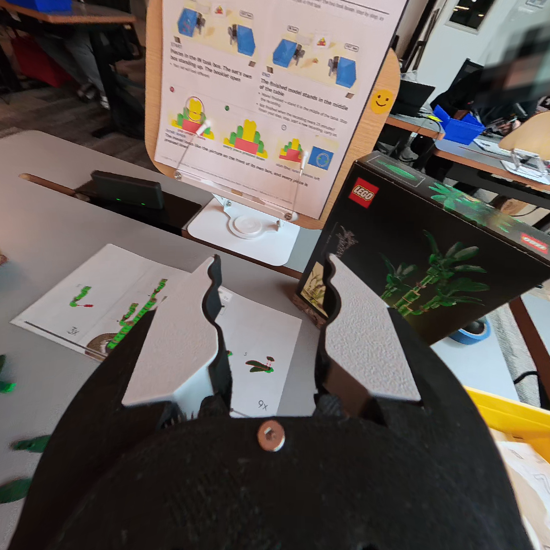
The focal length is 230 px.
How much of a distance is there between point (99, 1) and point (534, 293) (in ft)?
13.156

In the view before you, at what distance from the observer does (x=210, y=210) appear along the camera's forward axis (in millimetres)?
541

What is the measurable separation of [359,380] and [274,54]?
1.241 feet

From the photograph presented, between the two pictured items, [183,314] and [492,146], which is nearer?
[183,314]

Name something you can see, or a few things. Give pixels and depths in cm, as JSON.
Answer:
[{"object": "open instruction booklet", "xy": [261, 342], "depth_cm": 37.2}, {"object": "white stand", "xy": [247, 227], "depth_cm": 51.8}, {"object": "black set box", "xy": [431, 253], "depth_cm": 23.2}, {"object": "yellow bin", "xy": [506, 416], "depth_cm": 30.0}]

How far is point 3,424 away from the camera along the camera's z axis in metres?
0.256

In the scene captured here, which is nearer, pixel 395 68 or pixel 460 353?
pixel 395 68

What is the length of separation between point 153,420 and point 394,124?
5.111ft

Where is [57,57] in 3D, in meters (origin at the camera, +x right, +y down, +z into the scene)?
(-1.865, -1.863, 1.976)

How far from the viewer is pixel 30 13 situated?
132.1 centimetres

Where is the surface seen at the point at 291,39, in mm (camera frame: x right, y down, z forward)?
(20, -283, 277)

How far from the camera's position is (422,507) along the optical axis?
0.134 feet

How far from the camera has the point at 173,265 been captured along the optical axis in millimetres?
431

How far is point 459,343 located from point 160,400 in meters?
0.553

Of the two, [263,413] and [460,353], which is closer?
[263,413]

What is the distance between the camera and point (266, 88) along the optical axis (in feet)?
1.004

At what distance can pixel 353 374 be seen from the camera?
0.218ft

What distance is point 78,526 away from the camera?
39mm
